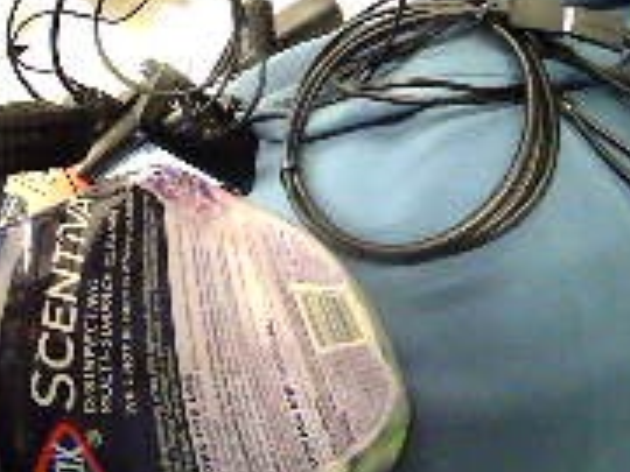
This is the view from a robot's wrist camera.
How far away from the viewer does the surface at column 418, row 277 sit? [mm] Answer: Seen from the camera, the surface at column 418, row 277 lies at a depth of 115mm.
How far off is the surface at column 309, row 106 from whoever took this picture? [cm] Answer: The z-distance from the camera to the surface at column 309, row 106 is 16.9cm.
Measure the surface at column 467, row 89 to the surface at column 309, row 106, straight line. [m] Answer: The distance of the surface at column 467, row 89 from the surface at column 309, row 106 is about 0.104m.
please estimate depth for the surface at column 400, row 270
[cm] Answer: The distance from the camera to the surface at column 400, row 270 is 12.0cm.
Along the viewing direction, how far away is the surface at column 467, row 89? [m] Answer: The distance from the camera to the surface at column 467, row 89 is 0.106m.
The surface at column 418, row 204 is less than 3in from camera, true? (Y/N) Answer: N
